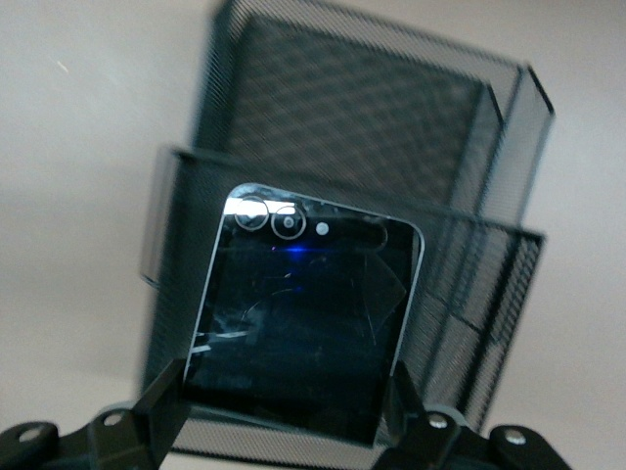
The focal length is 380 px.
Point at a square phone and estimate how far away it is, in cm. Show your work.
Pixel: (309, 288)
Edge pixels: (275, 426), (330, 202)
Span in pixels = √((330 − 275)² + (426 − 202)²) = 231 px
Physical span ≈ 8.4 cm
Distance = focal length × physical span ÷ span in pixels = 380 × 8.4 ÷ 231 = 13.8 cm
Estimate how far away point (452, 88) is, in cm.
37.9
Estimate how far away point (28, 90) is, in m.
0.340
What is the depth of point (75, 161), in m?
0.355
